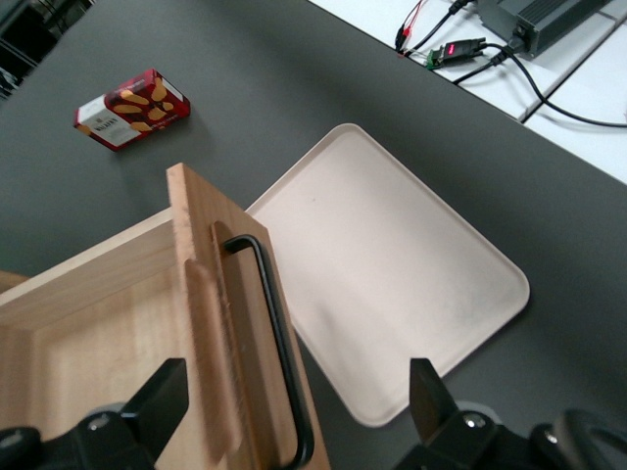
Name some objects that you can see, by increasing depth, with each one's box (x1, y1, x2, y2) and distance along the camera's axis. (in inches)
1. wooden drawer: [0, 164, 297, 470]; 15.6 in
2. beige tray: [247, 124, 529, 426]; 20.5 in
3. red almond box: [74, 69, 190, 151]; 28.6 in

